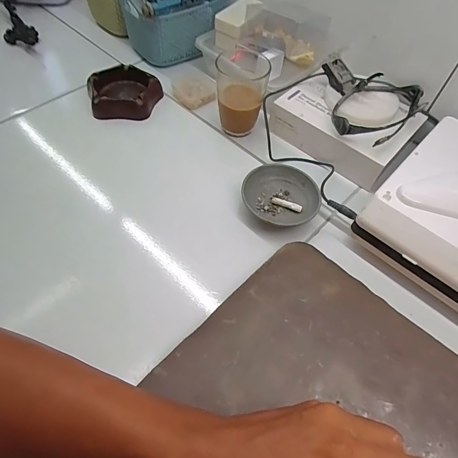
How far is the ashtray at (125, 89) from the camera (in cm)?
49.1
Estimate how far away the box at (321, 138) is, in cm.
46.1
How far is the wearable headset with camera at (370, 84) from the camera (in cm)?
42.9
